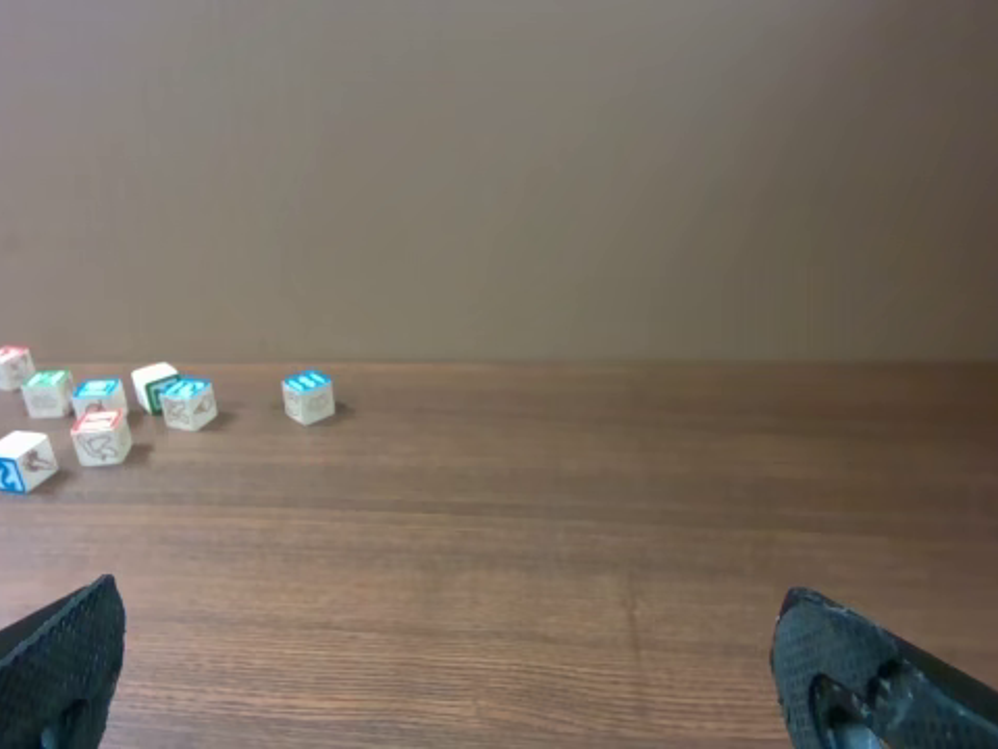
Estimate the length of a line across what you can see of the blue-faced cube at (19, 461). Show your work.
Real size ≈ 4.1 cm
Endpoints: (6, 435), (32, 487)
Size in the image = √((32 - 6)² + (487 - 435)²) = 58 px
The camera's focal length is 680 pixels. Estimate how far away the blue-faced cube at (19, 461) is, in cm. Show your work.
Distance = focal length · real size / size in the image = 680 · 4.1 / 58 = 48.1 cm
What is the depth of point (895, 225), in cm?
56.2
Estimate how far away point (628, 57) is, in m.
0.52
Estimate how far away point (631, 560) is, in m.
0.38
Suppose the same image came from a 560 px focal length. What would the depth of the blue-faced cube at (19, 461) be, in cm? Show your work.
Distance = focal length · real size / size in the image = 560 · 4.1 / 58 = 39.6 cm
